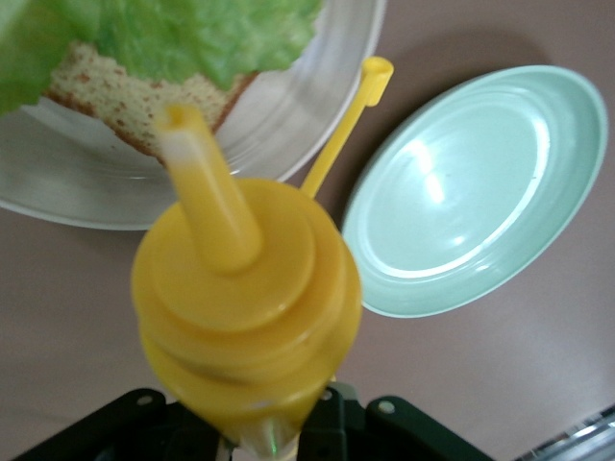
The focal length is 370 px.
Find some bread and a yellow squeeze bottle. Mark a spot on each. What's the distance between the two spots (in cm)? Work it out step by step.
Bread: pixel (90, 84), depth ≈ 14.2 cm
Yellow squeeze bottle: pixel (246, 290), depth ≈ 9.5 cm
Gap across the image ≈ 9.9 cm
Depth gap = 14.2 − 9.5 = 4.7 cm
Distance = √(gap across the image² + depth gap²) = √(9.9² + 4.7²) = 11.0 cm
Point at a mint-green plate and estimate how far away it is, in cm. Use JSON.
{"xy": [481, 178], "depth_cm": 26.6}
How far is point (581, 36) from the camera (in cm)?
22.6
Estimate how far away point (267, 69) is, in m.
0.15
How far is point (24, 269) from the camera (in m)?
0.20
